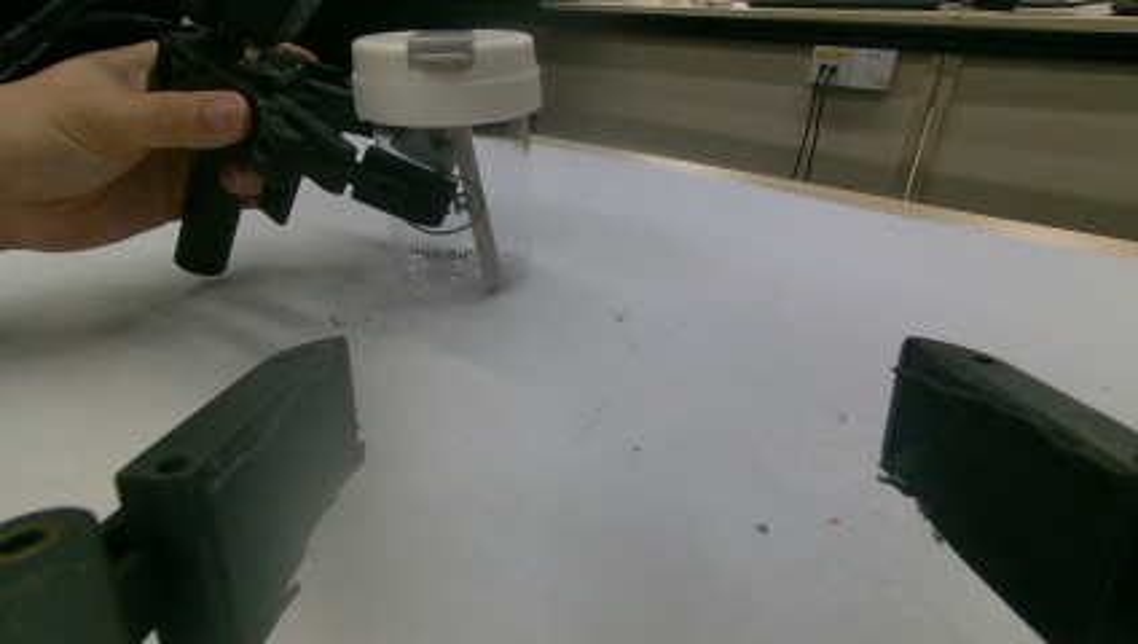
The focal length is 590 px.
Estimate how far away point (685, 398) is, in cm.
22.2
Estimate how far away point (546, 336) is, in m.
0.259
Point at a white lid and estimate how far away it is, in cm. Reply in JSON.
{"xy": [436, 79], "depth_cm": 22.4}
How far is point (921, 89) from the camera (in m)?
1.264
